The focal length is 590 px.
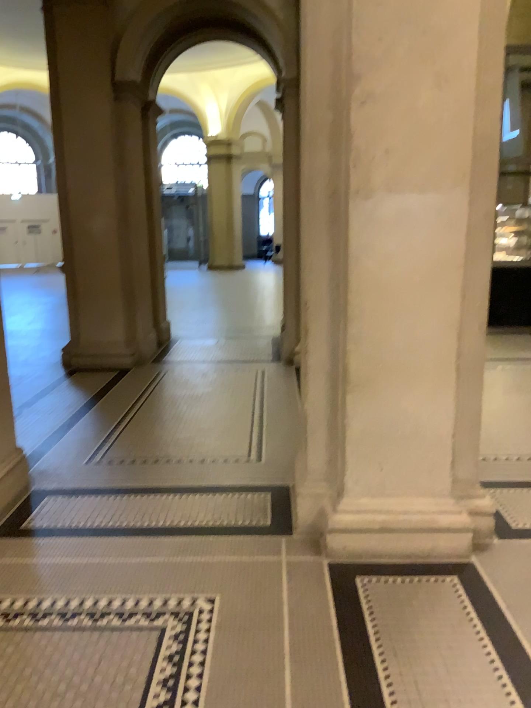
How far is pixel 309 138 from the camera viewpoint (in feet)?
9.20

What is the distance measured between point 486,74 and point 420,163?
0.50m

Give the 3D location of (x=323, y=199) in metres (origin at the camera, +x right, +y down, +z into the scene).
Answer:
(0.27, -0.68, 2.73)

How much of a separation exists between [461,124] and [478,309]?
0.89 meters

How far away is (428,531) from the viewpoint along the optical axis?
2902mm

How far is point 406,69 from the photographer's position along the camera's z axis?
8.30 feet

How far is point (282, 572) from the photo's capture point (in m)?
2.76

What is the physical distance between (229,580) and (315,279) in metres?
1.45

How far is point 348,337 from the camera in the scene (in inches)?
110

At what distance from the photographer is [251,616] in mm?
2447

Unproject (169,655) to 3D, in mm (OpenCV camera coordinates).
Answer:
(-363, 1173, 2232)

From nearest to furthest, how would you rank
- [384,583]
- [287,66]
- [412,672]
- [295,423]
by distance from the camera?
[412,672], [384,583], [287,66], [295,423]

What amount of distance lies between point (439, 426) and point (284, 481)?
1.25 m

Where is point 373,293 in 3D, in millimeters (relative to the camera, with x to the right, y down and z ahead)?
(509, -248, 2750)

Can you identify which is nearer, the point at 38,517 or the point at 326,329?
the point at 326,329

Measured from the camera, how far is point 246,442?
4375mm

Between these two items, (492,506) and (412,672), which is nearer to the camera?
(412,672)

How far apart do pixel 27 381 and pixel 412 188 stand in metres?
3.67

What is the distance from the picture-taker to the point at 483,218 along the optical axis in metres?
2.84

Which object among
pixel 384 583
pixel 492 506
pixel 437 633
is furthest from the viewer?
pixel 492 506

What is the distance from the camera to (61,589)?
266cm

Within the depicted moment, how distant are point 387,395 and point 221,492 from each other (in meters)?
1.30

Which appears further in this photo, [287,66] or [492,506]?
[492,506]
